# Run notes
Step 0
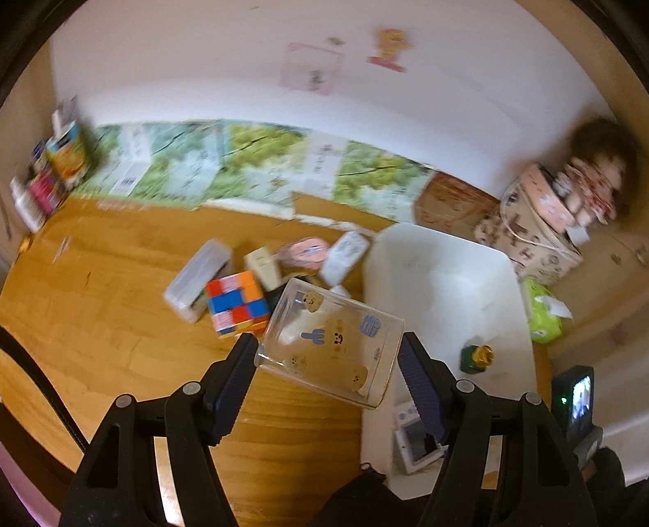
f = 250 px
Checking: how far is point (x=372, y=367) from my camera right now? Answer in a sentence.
The camera depth at point (x=372, y=367) is 10 cm.
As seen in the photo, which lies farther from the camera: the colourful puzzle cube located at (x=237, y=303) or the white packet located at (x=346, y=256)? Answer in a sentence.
Looking at the colourful puzzle cube located at (x=237, y=303) and the white packet located at (x=346, y=256), the one further back is the white packet.
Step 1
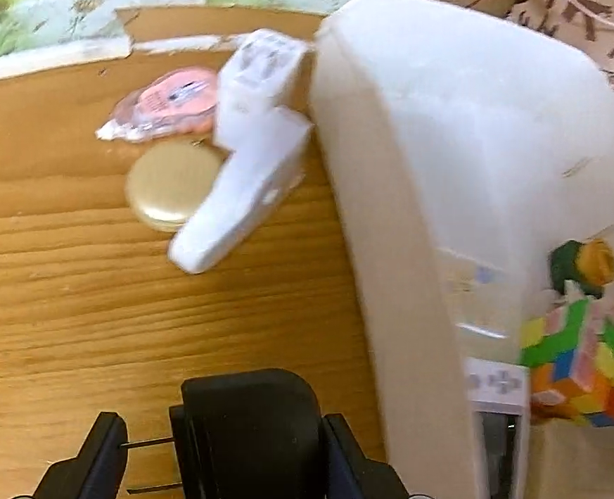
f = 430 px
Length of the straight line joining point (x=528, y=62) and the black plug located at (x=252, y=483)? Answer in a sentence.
As the crow flies, point (x=528, y=62) to the black plug located at (x=252, y=483) is 34 cm.
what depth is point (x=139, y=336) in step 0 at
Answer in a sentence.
The camera sees point (x=139, y=336) in step 0 at a depth of 24 cm.
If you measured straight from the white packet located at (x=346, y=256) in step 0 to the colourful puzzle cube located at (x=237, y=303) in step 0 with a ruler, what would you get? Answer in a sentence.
Measured in 3D, the distance from the white packet located at (x=346, y=256) in step 0 to the colourful puzzle cube located at (x=237, y=303) in step 0 is 14 cm.
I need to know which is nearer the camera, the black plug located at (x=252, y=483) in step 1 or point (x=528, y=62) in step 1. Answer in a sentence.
Weighing the black plug located at (x=252, y=483) in step 1 against point (x=528, y=62) in step 1 for camera distance, the nearer is the black plug located at (x=252, y=483) in step 1.
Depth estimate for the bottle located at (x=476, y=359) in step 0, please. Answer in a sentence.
Looking through the camera, the bottle located at (x=476, y=359) in step 0 is about 29 cm away.
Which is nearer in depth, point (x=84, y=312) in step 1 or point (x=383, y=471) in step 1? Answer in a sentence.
Of point (x=383, y=471) in step 1 and point (x=84, y=312) in step 1, the one nearer the lens is point (x=383, y=471) in step 1.
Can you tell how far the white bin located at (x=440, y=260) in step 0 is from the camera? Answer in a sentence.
From the look of it, the white bin located at (x=440, y=260) in step 0 is 36 cm from the camera.
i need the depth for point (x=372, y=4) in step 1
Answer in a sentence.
The camera sees point (x=372, y=4) in step 1 at a depth of 23 cm.
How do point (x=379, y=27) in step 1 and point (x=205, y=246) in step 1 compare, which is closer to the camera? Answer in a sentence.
Of point (x=379, y=27) in step 1 and point (x=205, y=246) in step 1, nearest the camera position is point (x=205, y=246) in step 1.
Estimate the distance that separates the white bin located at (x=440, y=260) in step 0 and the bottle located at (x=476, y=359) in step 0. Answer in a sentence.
Measured in 3D, the distance from the white bin located at (x=440, y=260) in step 0 to the bottle located at (x=476, y=359) in step 0 is 16 cm.
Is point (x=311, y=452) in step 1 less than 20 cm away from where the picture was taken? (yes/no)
Yes
